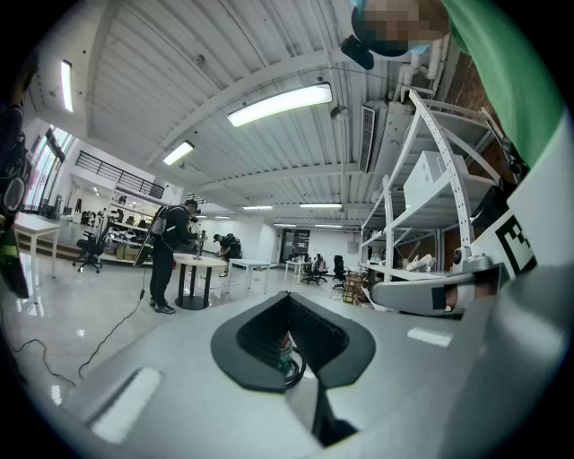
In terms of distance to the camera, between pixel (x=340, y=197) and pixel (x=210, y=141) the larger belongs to pixel (x=340, y=197).
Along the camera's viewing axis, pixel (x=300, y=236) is 6.31 meters out.
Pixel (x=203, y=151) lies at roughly 2.48 meters from the camera.
